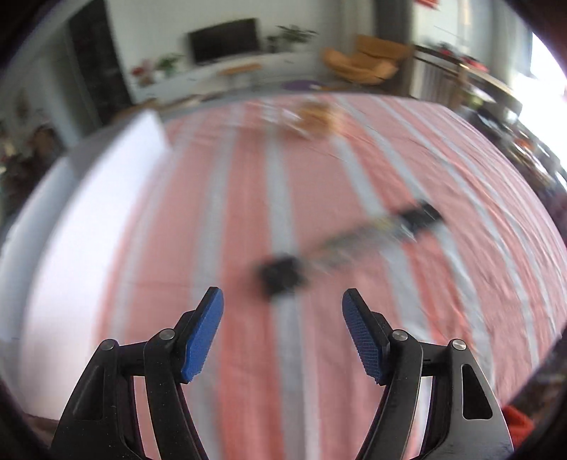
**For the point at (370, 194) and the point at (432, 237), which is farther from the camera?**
the point at (370, 194)

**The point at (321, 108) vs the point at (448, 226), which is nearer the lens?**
the point at (448, 226)

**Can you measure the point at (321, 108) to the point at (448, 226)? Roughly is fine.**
10 inches

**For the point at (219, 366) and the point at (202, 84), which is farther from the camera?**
the point at (202, 84)

